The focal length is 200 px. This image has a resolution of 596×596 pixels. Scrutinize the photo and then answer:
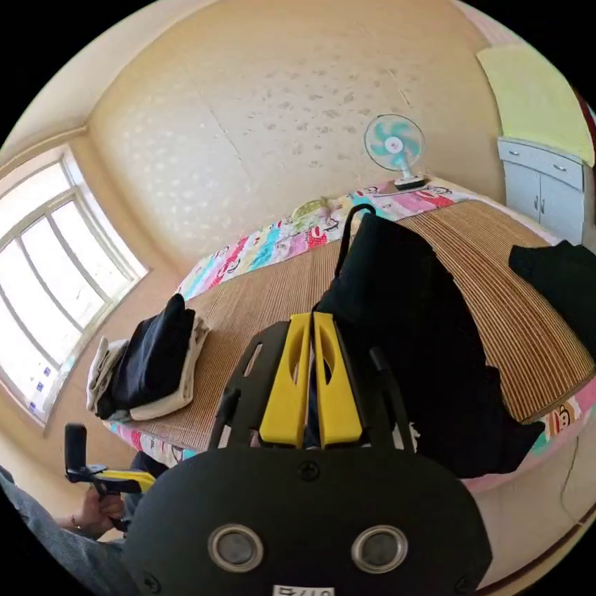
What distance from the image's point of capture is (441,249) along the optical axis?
456mm

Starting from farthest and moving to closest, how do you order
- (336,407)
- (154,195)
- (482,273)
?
(154,195) > (482,273) > (336,407)

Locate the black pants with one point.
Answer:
(406, 312)

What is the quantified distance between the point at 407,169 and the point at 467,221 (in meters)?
0.685

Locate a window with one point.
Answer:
[34,292]

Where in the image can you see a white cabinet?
(545, 185)

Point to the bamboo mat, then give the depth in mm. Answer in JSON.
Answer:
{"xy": [266, 306], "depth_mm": 632}

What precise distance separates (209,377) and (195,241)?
4.916ft

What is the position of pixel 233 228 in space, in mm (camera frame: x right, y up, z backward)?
(-523, 565, -1516)

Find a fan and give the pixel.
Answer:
(392, 143)

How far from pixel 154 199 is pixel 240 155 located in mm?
907

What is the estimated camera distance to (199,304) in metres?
0.931

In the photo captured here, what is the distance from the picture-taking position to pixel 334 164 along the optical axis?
1.143 m

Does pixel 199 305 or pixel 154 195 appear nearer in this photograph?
pixel 199 305

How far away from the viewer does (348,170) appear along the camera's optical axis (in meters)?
1.157

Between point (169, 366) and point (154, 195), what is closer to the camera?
point (169, 366)

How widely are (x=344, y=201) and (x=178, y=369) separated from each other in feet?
4.045

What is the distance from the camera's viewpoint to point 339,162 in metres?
1.129

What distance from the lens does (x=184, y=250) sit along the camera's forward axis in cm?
168.3

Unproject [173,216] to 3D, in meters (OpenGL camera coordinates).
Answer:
(-1.103, 0.741, -1.485)

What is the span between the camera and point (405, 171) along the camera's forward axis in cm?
95.0

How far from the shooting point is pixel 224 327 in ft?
2.132
